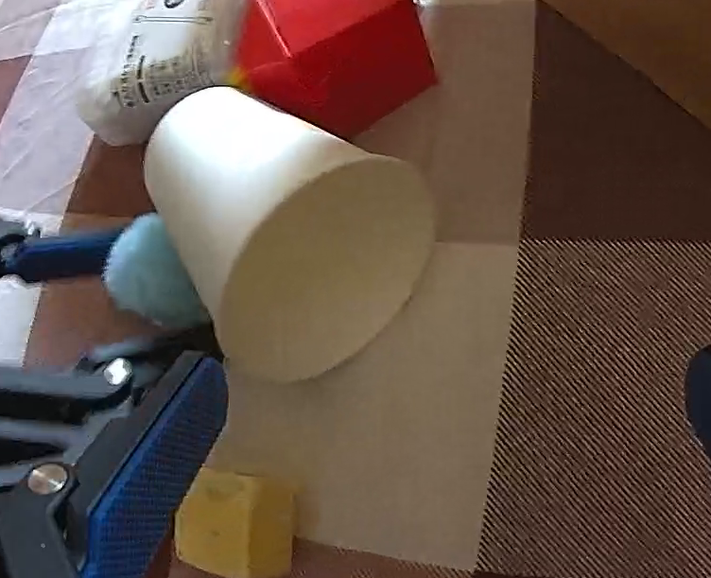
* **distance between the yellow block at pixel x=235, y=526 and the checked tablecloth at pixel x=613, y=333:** 12.1 centimeters
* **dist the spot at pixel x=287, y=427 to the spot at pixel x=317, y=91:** 10.8 centimeters
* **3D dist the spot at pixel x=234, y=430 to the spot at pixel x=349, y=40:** 13.3 centimeters
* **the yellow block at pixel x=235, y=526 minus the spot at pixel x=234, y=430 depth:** -3.9 centimeters
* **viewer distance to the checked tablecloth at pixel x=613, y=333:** 15.8 centimeters
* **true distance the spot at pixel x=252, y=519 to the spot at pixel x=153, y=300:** 7.8 centimeters
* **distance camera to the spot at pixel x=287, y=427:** 18.6 centimeters
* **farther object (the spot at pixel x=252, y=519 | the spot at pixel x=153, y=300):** The spot at pixel x=153, y=300
